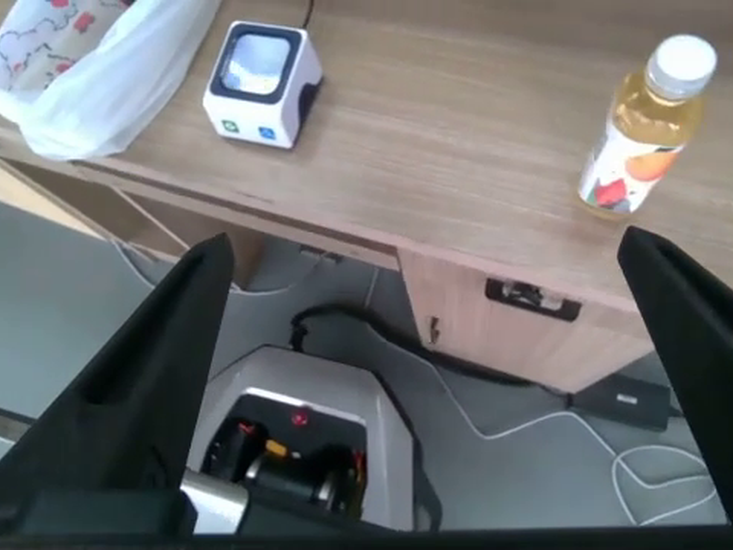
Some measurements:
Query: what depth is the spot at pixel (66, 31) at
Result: 607 mm
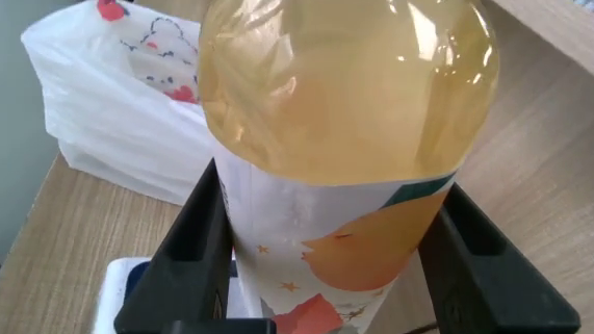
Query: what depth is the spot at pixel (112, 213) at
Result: 272 mm
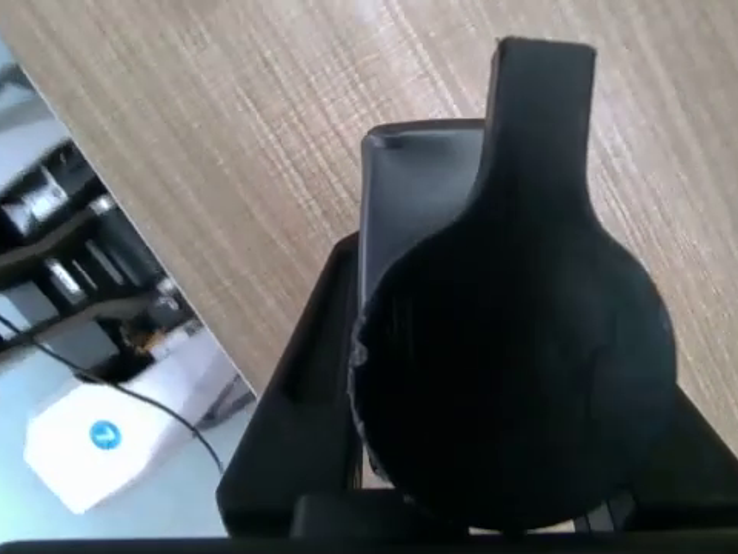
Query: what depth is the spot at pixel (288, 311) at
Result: 207 mm
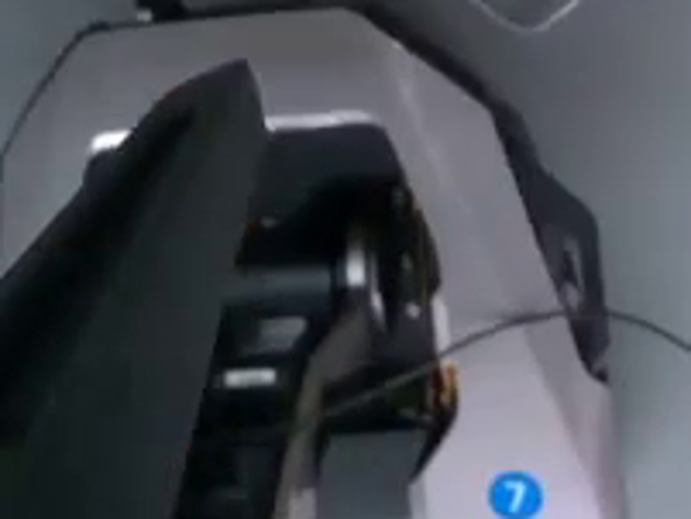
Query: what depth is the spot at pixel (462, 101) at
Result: 942 mm
